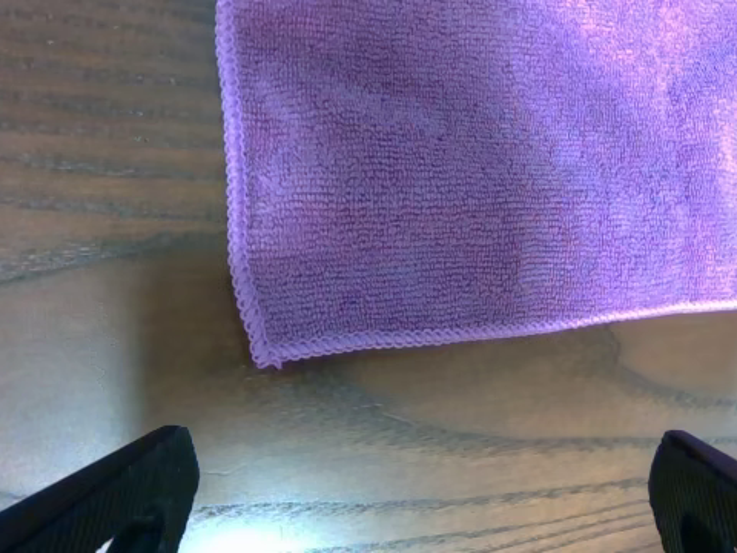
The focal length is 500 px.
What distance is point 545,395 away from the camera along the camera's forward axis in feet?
0.504

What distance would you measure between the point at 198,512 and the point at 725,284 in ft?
0.599

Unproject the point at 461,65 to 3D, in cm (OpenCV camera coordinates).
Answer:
(2.8, -6.4, 14.8)

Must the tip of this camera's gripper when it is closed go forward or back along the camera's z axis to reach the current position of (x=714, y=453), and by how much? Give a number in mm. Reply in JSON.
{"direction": "back", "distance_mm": 19}

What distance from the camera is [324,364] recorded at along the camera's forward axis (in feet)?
0.460

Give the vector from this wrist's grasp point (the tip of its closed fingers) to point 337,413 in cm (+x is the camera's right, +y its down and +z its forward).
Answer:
(-1.7, 0.4, 4.6)

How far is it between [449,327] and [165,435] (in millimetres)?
80

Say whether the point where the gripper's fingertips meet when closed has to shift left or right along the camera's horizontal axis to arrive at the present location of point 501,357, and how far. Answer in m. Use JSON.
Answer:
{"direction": "right", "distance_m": 0.032}

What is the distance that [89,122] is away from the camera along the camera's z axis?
0.427 ft

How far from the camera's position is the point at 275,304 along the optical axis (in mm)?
133

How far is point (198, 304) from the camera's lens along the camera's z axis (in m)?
0.134

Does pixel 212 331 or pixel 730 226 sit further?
pixel 730 226

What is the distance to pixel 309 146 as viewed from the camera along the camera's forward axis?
0.138 metres

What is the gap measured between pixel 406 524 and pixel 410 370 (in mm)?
44

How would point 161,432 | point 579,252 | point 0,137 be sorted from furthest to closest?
point 579,252 > point 0,137 > point 161,432

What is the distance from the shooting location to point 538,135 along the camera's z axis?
15.1 cm

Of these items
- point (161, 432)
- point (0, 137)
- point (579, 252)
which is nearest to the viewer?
point (161, 432)

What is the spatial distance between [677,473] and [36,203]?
0.493 ft

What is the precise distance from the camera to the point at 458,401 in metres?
0.148

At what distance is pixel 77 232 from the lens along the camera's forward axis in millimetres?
129

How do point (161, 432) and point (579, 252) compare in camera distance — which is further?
point (579, 252)

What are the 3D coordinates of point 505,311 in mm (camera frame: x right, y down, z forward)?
(42, 10, 147)

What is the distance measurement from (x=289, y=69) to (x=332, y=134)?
2.1cm

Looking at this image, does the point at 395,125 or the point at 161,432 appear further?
the point at 395,125

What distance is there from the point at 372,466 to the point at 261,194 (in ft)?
0.266

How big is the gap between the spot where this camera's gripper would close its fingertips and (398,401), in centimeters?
4.9

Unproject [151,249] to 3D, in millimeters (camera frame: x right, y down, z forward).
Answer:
(-55, -7, 132)
